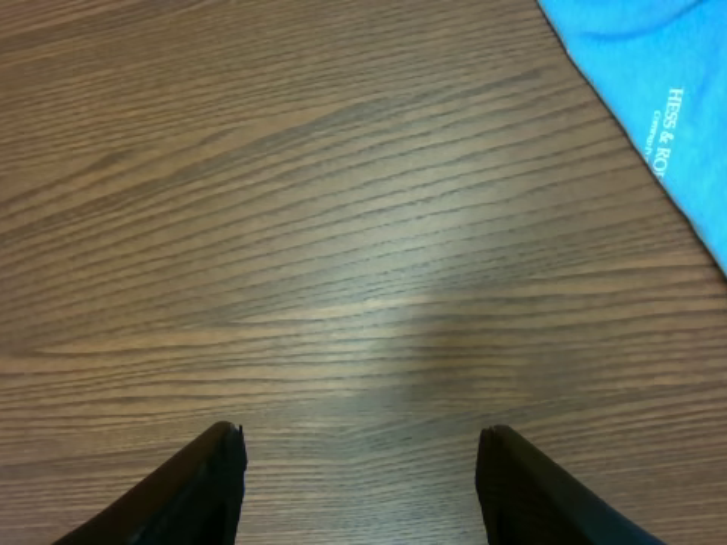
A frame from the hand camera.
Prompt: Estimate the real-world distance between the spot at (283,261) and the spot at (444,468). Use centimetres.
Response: The distance is about 15.6 cm.

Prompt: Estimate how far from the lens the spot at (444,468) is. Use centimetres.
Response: 28.8 cm.

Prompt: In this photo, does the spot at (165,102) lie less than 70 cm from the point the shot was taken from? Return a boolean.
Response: True

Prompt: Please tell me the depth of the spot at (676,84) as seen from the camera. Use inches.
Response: Approximately 10.4 in.

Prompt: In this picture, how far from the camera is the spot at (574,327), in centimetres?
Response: About 28.1 cm from the camera.

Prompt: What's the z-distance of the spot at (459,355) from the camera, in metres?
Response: The spot at (459,355) sits about 0.288 m away.

